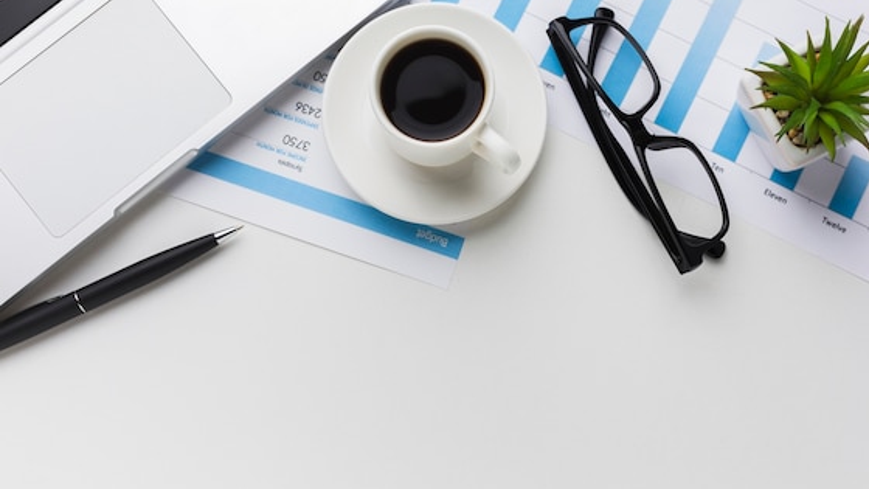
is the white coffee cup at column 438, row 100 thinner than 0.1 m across yes
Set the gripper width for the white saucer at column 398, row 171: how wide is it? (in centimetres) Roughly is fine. 11 cm
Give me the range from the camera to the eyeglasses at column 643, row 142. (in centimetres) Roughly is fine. 63 cm
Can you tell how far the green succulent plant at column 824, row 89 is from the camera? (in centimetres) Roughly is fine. 60 cm
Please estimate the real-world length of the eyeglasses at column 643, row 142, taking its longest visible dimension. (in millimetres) 139 mm
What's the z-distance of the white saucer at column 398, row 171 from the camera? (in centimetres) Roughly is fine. 63 cm
